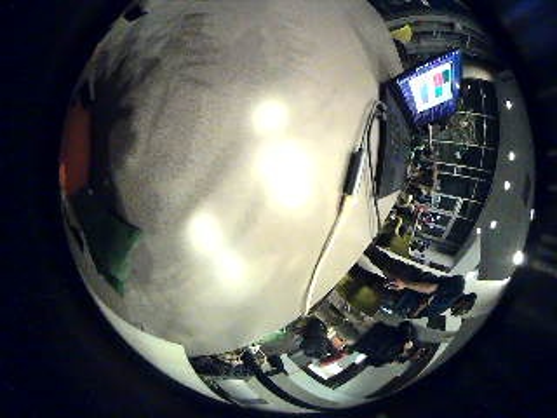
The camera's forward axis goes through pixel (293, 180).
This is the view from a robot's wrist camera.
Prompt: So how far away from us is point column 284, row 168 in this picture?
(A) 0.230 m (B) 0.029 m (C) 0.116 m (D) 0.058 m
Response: (C)

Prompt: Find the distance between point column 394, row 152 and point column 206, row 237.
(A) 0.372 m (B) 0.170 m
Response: (A)

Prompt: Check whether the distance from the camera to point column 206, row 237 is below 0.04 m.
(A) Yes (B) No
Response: (B)

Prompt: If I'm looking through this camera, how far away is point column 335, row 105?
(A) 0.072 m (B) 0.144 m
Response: (B)

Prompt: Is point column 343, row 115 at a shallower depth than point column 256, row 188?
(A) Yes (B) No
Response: (B)

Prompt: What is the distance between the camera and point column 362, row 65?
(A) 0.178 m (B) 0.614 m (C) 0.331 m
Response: (A)

